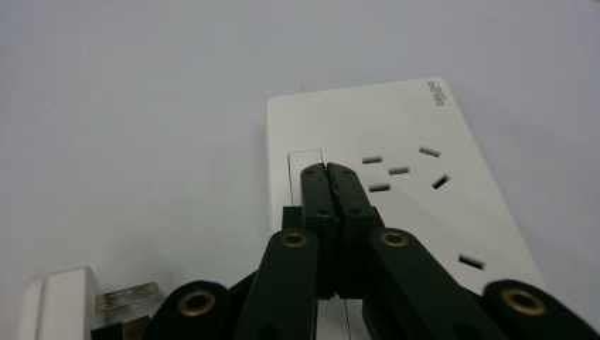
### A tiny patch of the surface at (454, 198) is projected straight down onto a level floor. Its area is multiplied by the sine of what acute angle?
89 deg

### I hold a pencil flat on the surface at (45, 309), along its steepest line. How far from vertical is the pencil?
69 deg

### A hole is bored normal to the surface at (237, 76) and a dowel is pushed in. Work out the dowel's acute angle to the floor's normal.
0 deg

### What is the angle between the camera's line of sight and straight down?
32 deg

